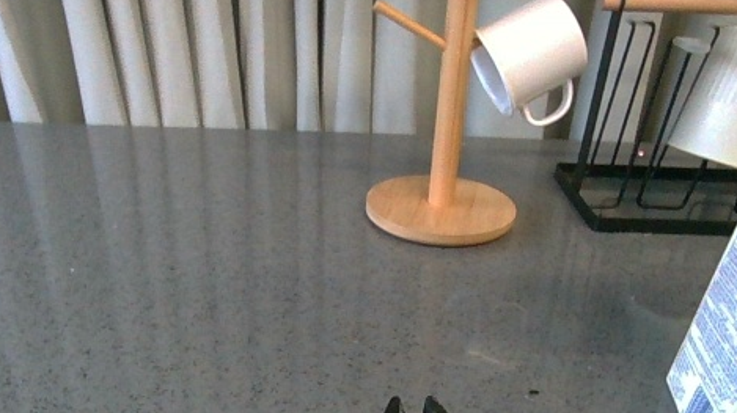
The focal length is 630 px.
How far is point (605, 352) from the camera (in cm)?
37.9
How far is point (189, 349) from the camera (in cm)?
36.6
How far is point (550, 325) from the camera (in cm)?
40.2
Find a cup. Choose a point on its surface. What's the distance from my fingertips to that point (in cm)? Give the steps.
Where the fingertips would meet: pixel (400, 407), depth: about 10.2 cm
Cup: pixel (530, 54), depth: about 45.1 cm
Ahead = object depth - fingertip depth = 45.1 - 10.2 = 34.9 cm
Right of the fingertips: about 12.5 cm
Down from the fingertips: about -18.1 cm
Distance = sqrt(ahead^2 + right^2 + down^2) = sqrt(34.9^2 + 12.5^2 + (-18.1)^2) = 41.3 cm
